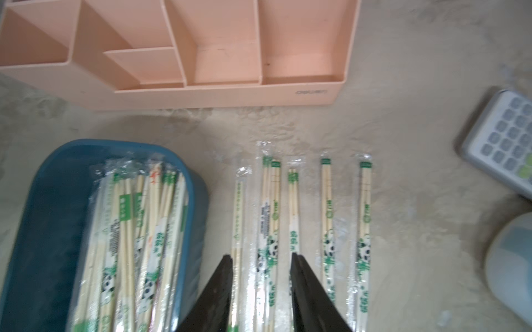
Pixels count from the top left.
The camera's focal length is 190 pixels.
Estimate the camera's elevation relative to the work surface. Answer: Roughly 22.3 cm
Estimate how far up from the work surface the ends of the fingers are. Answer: Roughly 12.1 cm
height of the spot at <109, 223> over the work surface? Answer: Roughly 1.9 cm
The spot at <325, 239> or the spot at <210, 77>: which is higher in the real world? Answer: The spot at <210, 77>
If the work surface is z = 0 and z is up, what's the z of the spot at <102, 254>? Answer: Roughly 2.0 cm
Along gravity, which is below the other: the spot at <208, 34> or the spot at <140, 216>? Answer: The spot at <140, 216>
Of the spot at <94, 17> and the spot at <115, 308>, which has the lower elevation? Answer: The spot at <115, 308>
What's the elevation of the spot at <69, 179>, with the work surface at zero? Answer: Roughly 4.4 cm
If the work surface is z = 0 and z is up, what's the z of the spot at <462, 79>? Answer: Roughly 0.0 cm
